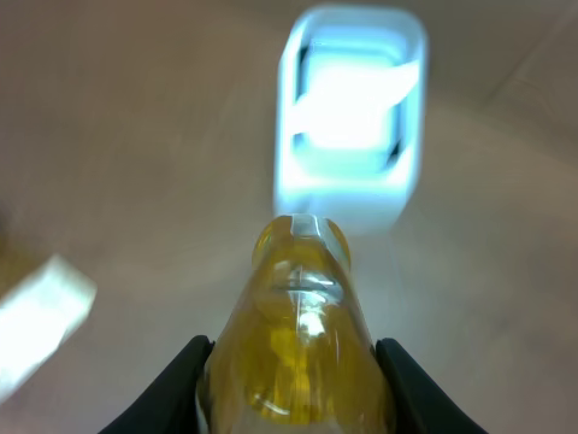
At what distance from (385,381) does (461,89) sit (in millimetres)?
311

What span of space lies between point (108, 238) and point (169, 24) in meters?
0.20

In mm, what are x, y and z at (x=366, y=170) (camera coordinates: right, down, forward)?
(50, -30, 249)

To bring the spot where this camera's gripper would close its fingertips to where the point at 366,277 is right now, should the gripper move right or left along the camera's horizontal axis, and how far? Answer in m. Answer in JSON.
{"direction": "right", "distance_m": 0.054}

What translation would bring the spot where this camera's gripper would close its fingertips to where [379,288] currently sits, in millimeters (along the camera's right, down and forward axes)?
(63, 18, 191)

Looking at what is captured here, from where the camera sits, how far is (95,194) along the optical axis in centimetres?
30.8

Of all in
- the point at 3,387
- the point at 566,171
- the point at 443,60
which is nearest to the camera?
the point at 3,387

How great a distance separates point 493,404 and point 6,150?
1.360 ft

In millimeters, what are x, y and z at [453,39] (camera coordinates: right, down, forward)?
(147, -158, 339)

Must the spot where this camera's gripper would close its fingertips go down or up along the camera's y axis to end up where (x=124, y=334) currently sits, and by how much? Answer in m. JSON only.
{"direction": "down", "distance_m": 0.049}

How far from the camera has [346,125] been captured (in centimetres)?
24.5

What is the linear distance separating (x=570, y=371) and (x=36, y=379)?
1.229ft

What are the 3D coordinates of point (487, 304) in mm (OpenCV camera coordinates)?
(147, 65, 281)

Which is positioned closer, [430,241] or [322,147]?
[322,147]

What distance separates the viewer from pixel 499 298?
11.11 inches

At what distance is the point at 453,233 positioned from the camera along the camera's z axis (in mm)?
295

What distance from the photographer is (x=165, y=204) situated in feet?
1.00

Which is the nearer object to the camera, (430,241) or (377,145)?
(377,145)

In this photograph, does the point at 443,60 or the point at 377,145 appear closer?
the point at 377,145

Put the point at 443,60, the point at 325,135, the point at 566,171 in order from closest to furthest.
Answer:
the point at 325,135 < the point at 566,171 < the point at 443,60

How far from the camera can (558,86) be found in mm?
326

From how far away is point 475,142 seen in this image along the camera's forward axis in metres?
0.31

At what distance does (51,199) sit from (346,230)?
0.23 meters

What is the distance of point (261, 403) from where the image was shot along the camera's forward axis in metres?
0.08

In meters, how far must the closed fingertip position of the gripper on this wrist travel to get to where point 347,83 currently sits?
0.20

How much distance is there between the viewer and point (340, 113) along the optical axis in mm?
245

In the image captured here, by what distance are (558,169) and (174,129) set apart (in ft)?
1.04
